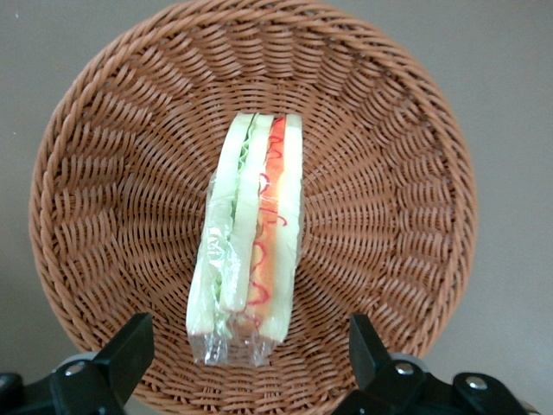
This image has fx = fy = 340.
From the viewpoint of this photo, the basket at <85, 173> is 227 mm away.
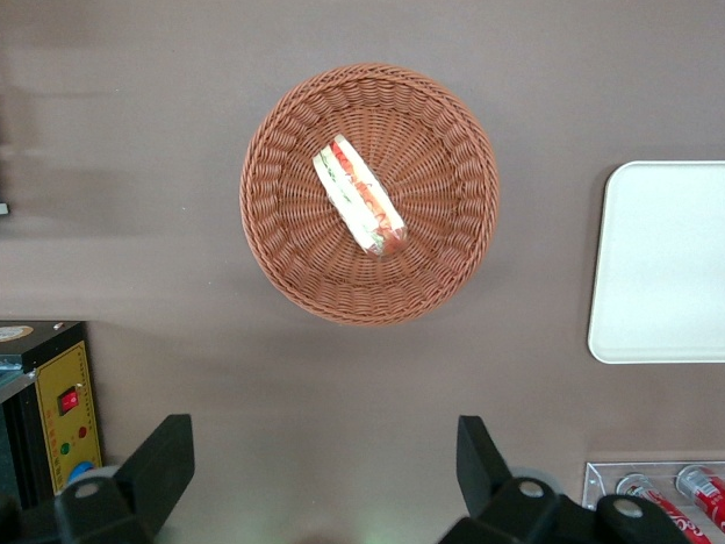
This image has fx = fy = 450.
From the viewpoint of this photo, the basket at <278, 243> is 547 mm away.
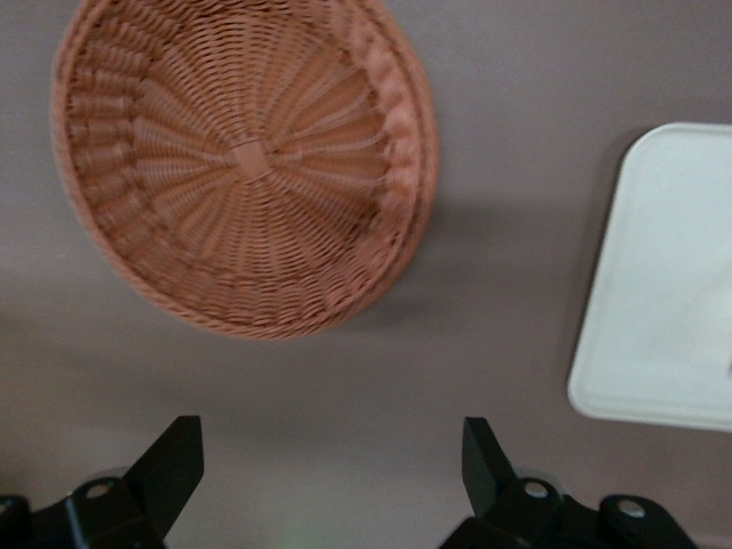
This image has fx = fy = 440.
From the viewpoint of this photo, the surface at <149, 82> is 356 mm away.
